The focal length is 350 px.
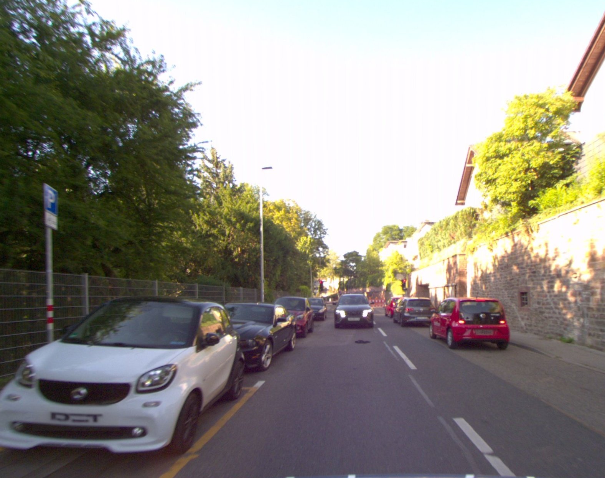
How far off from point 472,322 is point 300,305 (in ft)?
24.9

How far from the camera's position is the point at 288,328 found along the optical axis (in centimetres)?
916

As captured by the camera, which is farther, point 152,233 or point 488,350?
point 152,233

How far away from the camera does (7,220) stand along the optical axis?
6382mm

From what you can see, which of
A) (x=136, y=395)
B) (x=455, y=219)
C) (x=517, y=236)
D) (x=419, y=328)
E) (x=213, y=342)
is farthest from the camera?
(x=455, y=219)

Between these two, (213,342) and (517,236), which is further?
(517,236)

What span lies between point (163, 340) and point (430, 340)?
381 inches

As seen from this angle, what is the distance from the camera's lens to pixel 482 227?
19960 mm

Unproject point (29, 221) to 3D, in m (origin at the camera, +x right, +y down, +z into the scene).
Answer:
(-5.34, -0.25, 8.02)

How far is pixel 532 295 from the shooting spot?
11044mm

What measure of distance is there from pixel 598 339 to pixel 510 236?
5574mm

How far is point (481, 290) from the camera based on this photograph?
15575 millimetres

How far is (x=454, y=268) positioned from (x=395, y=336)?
9885mm

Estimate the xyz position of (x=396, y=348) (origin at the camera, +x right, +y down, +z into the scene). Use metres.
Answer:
(2.89, 3.33, 9.99)

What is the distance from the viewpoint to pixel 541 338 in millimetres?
10232

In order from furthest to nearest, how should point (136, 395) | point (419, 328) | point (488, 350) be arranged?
point (419, 328) > point (488, 350) > point (136, 395)

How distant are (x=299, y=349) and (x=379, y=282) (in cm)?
5951

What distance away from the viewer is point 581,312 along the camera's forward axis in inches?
328

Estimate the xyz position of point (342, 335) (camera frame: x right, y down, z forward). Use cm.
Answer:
(174, 408, 1434)

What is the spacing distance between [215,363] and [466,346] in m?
6.91

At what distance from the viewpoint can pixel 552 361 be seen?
7586 mm

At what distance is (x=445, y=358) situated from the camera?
27.0ft

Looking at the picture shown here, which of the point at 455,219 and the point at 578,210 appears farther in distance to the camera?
the point at 455,219
